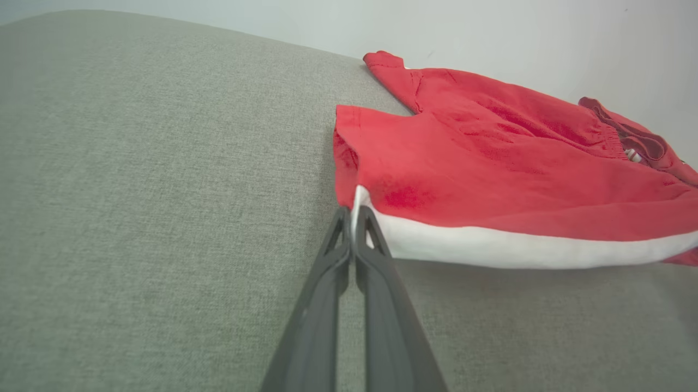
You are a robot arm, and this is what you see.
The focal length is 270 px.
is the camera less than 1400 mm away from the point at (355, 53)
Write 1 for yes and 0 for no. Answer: 1
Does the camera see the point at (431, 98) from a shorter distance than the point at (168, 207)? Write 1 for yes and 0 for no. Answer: 0
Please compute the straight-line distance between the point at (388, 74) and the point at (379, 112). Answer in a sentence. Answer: It's about 110 mm.
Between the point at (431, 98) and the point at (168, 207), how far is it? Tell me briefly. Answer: Around 285 mm.
